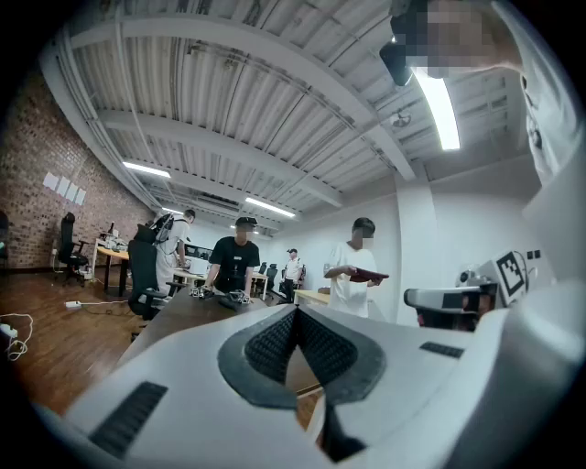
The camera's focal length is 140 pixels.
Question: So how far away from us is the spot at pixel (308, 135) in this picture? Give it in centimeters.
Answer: 179.7 cm

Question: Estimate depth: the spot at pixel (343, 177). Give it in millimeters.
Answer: 2594 mm

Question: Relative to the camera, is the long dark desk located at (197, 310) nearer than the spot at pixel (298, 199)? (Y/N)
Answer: Y

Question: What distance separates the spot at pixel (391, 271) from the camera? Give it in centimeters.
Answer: 194.3 cm

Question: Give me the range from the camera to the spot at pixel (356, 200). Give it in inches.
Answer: 110.1 in

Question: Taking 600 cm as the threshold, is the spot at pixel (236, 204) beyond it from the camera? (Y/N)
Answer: N

